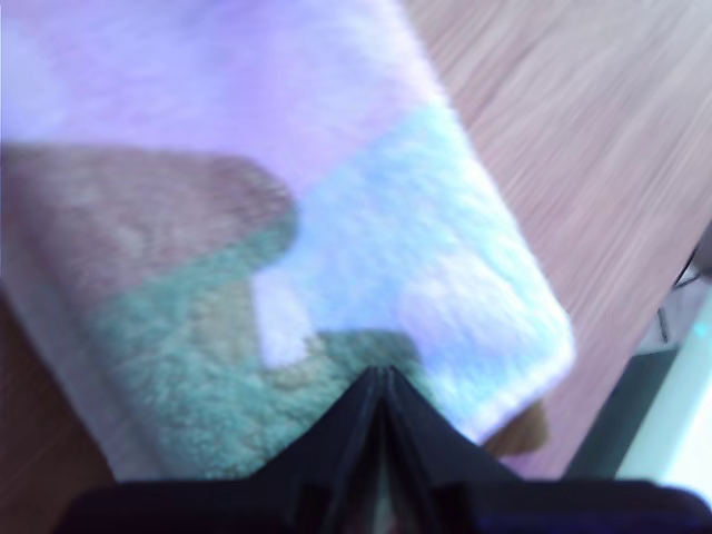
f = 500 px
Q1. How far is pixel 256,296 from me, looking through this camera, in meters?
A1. Roughly 0.133 meters from the viewpoint.

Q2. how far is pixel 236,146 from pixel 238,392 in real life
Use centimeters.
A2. The distance is about 6.7 centimeters.

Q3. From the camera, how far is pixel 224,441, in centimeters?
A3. Around 12.1 centimeters.

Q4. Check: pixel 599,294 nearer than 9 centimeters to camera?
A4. no

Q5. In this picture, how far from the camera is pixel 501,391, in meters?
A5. Looks like 0.144 meters.

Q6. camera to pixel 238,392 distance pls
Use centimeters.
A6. The camera is 12.5 centimeters from pixel 238,392.

